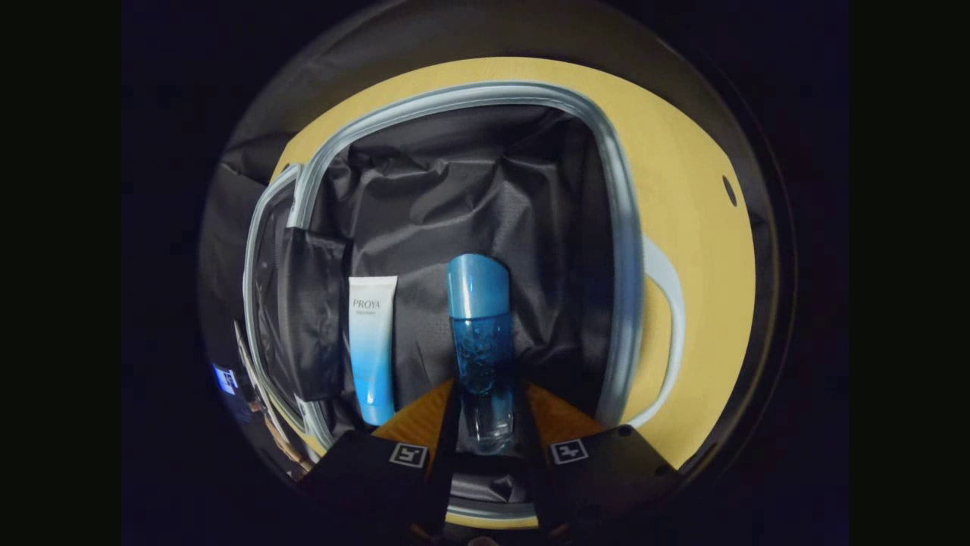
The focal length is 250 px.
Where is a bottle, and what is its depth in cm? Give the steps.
Location: (476, 274)
Endpoints: (456, 355), (512, 351)
Size in the image = sqrt((512 - 456)^2 + (355 - 351)^2) = 56 px
Actual size ≈ 3.3 cm
Depth = focal length * actual size / size in the image = 250 * 3.3 / 56 = 14.7 cm
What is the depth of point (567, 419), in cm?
9.6
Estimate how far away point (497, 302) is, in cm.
14.4
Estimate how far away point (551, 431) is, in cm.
8.7
